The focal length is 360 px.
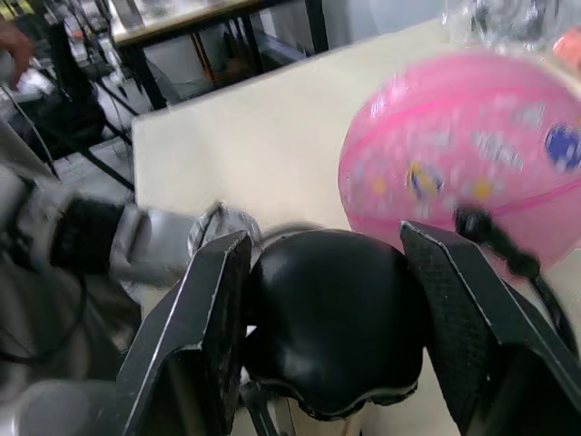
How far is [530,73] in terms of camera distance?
0.696 feet

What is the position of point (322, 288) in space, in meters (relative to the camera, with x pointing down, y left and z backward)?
(0.016, -0.007, -0.078)

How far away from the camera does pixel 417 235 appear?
0.086m

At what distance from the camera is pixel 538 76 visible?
0.210 m

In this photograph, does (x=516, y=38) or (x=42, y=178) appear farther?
(x=516, y=38)

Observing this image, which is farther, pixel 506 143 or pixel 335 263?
pixel 506 143

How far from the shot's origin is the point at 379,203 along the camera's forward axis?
24.1 centimetres

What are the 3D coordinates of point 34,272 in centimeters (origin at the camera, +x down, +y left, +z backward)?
(4.1, 18.8, -25.8)

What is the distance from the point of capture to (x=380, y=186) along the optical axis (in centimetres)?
23.7

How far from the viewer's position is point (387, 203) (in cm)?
23.5

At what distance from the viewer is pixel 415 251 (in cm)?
8.7

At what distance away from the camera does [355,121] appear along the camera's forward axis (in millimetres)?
284

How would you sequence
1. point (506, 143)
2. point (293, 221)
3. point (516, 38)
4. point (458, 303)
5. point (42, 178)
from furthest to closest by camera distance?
point (516, 38) → point (293, 221) → point (42, 178) → point (506, 143) → point (458, 303)

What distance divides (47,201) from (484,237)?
27.6 centimetres

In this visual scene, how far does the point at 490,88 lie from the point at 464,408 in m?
0.203

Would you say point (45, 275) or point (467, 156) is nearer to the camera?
point (467, 156)

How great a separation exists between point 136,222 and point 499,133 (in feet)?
0.837

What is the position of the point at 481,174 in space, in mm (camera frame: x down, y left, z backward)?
(-24, -110, -203)

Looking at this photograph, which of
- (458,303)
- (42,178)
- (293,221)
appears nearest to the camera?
(458,303)

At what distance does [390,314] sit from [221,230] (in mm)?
205

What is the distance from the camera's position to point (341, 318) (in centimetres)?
7.4

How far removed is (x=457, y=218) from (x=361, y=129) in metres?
0.113
